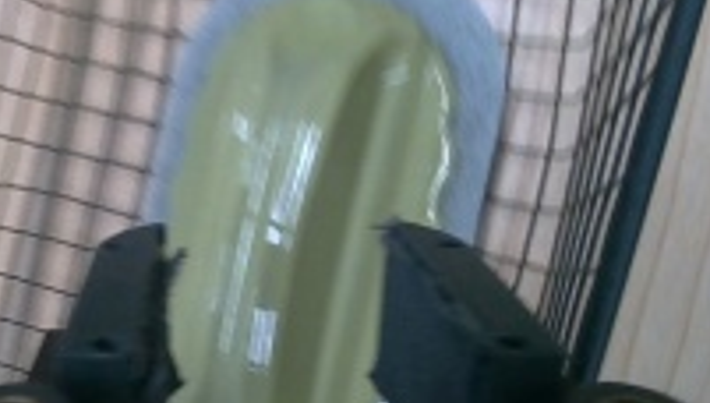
Q: Is pixel (323,390) nearer to the camera than pixel (125,65), or the other way round?
A: Pixel (323,390)
Q: distance camera pixel (598,319)
A: 10.9 centimeters
Q: Going by depth from the camera, is pixel (309,58) the nearer one relative to pixel (44,100)? Reply YES or NO.
A: YES
Q: How far is pixel (584,72) from where the picture was taken?
A: 19.6 centimeters
Q: How far does pixel (460,139) lie from the point of view of this shot?
A: 17.7 centimeters
Q: Estimate the real-world distance between pixel (323,390) and pixel (598,319).
A: 7.3 centimeters
